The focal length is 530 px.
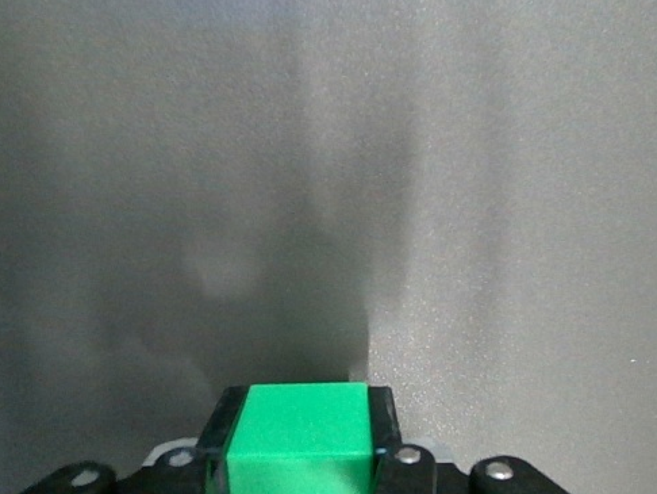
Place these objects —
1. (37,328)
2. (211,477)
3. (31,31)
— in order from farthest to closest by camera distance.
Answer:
(37,328)
(31,31)
(211,477)

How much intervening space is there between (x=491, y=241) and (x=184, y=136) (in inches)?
3.85

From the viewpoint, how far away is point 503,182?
158 millimetres

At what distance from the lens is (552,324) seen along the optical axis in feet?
0.566

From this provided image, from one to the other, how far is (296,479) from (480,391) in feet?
0.252

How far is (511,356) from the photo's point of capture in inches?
6.90

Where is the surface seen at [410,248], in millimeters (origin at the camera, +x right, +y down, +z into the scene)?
(25, 0, 162)

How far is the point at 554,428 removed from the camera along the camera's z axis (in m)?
0.184

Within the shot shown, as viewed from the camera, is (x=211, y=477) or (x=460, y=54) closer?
(x=211, y=477)

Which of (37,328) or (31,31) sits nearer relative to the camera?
(31,31)

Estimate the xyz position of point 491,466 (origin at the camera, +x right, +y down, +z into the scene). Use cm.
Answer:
(3.4, 4.6, 11.0)

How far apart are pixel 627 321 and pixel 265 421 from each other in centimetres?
12.4

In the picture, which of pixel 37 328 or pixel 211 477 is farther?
pixel 37 328

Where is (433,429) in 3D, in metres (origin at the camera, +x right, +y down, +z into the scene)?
(0.036, 0.063, 0.181)

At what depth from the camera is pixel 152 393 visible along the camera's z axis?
17.1cm

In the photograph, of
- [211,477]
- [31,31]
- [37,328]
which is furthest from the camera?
[37,328]

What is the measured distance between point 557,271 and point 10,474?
19.2 cm

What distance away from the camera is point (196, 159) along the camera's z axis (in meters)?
0.151

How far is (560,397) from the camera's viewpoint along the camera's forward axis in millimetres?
181

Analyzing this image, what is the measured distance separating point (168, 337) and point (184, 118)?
68mm

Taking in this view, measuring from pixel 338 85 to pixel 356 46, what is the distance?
12 mm

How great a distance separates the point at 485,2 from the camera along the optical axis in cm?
14.4

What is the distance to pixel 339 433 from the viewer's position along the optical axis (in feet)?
0.452
